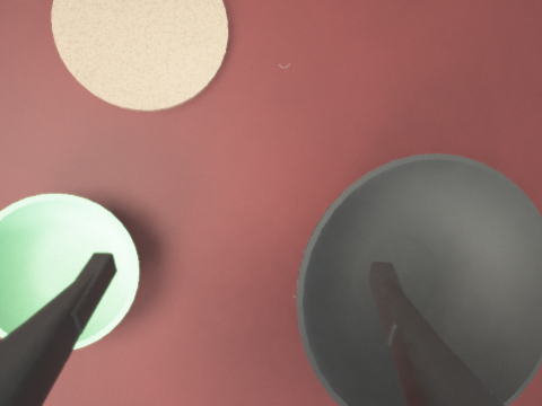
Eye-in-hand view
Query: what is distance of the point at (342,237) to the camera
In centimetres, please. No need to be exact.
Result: About 22 centimetres.
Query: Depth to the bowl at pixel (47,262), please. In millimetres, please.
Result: Estimated at 203 millimetres.
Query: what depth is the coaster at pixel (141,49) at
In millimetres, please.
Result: About 209 millimetres.
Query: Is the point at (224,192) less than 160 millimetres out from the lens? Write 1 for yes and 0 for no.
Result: 0
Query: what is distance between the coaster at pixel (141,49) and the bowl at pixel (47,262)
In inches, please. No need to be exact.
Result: Looks like 5 inches.
